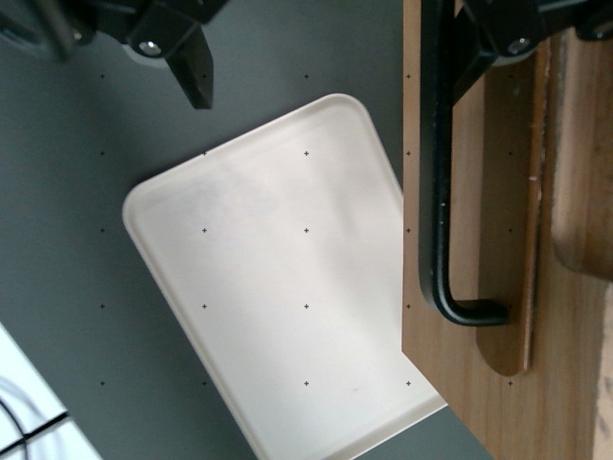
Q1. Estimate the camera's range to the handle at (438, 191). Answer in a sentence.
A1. The handle at (438, 191) sits 129 mm from the camera.

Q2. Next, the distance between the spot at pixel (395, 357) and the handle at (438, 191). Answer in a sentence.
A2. distance from the spot at pixel (395, 357) to the handle at (438, 191) is roughly 351 mm

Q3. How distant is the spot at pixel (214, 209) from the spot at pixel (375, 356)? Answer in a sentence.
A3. The vector from the spot at pixel (375, 356) to the spot at pixel (214, 209) has a length of 249 mm.

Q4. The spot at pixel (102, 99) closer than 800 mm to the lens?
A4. Yes

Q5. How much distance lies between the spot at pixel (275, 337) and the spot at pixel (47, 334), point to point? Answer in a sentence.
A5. A string stretched from the spot at pixel (275, 337) to the spot at pixel (47, 334) would measure 233 mm.

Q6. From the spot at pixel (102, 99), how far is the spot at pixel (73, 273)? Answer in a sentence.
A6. From the spot at pixel (102, 99) to the spot at pixel (73, 273) it is 176 mm.

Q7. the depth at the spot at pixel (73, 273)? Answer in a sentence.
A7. From the viewpoint of this photo, the spot at pixel (73, 273) is 369 mm away.

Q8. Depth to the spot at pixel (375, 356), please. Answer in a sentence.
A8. Along the camera's viewing axis, the spot at pixel (375, 356) is 429 mm out.

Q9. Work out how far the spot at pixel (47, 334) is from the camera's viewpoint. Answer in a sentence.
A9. The depth of the spot at pixel (47, 334) is 372 mm.

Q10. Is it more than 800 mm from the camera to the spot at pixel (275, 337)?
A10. No

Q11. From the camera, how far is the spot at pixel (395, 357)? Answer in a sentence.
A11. The estimated depth of the spot at pixel (395, 357) from the camera is 433 mm.

